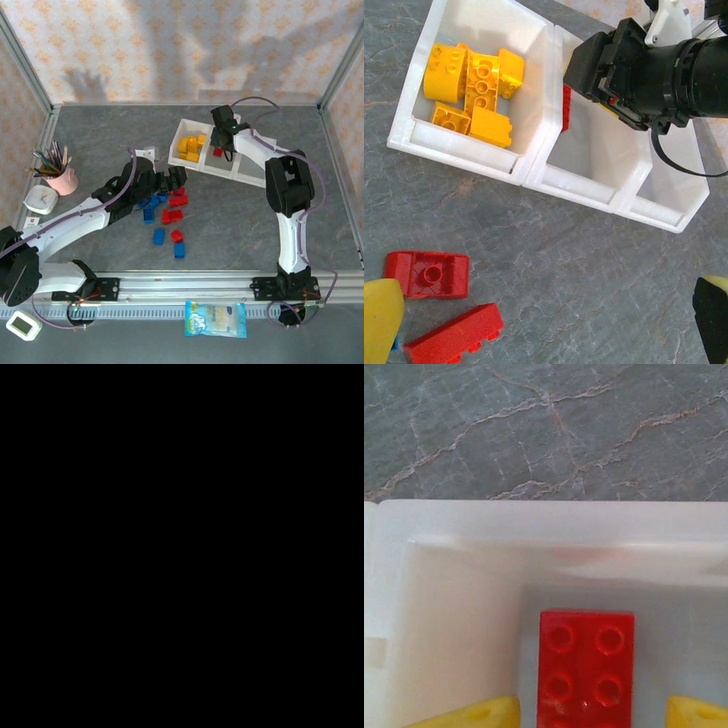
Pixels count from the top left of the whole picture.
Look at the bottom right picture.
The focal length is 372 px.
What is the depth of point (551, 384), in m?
0.174
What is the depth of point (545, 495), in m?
0.166
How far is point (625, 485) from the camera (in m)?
0.161
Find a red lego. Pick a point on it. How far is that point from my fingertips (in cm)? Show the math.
Where the fingertips would meet: pixel (593, 713), depth ~ 9.3 cm
Red lego: pixel (586, 700), depth ~ 10.7 cm
Ahead = object depth - fingertip depth = 10.7 - 9.3 = 1.4 cm
Right of the fingertips ~ -0.2 cm
Down from the fingertips ~ 0.2 cm
Total distance = sqrt(ahead**2 + right**2 + down**2) = sqrt(1.4**2 + (-0.2)**2 + 0.2**2) = 1.4 cm
